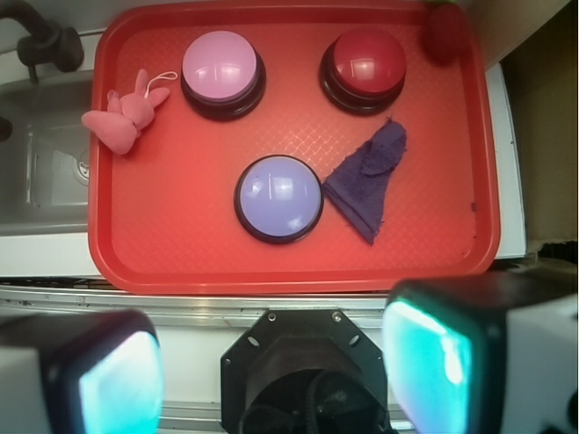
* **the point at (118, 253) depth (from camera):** 31.0 cm
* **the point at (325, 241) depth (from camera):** 31.2 cm
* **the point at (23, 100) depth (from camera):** 32.7 cm
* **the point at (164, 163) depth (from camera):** 31.7 cm
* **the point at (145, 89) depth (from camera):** 31.7 cm
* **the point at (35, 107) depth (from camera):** 32.6 cm
